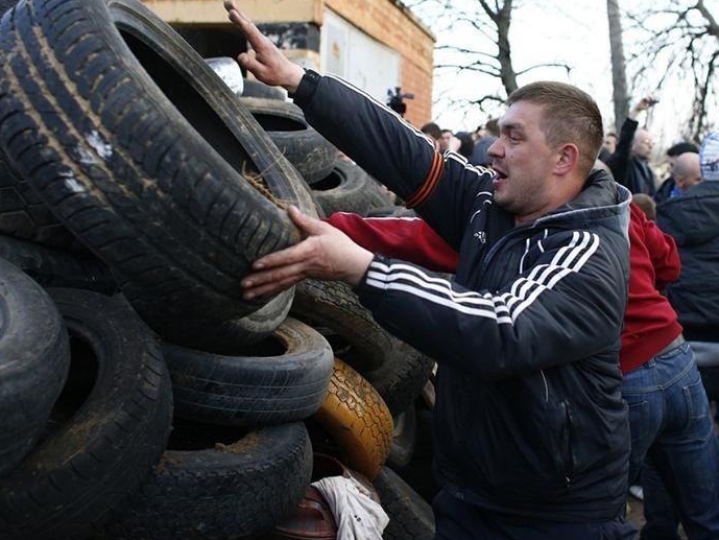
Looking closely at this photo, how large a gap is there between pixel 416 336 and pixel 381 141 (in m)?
1.06

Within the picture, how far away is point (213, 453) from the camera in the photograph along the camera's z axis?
295 cm

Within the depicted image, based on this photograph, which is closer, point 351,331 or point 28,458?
point 28,458

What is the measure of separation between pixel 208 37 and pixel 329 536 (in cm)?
1038

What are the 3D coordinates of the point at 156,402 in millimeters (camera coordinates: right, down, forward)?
(-632, 412, 2620)

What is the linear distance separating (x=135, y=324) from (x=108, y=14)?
3.37 feet

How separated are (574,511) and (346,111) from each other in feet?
5.00

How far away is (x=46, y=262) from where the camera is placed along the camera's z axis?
10.7 ft

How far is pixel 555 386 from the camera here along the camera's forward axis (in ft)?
7.68

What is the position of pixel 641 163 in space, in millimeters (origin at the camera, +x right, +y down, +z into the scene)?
(2609, -986, 7701)

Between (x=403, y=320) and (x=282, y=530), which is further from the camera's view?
(x=282, y=530)

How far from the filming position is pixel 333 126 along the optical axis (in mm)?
2985

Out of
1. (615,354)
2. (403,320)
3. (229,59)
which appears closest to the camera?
(403,320)

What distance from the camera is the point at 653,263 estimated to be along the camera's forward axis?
3852mm

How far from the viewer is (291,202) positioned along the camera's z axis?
3.07 m

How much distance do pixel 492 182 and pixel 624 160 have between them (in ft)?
14.3

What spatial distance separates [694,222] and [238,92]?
10.2 ft

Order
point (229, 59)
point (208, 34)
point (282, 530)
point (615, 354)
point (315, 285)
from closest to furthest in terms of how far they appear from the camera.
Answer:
point (615, 354), point (282, 530), point (315, 285), point (229, 59), point (208, 34)

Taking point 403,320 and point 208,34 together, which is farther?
point 208,34

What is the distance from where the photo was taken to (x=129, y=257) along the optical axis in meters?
2.21

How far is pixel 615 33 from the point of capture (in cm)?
1277

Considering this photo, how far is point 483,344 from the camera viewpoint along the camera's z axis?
2.09 m

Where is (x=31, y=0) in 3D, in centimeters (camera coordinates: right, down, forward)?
(-93, -76, 238)
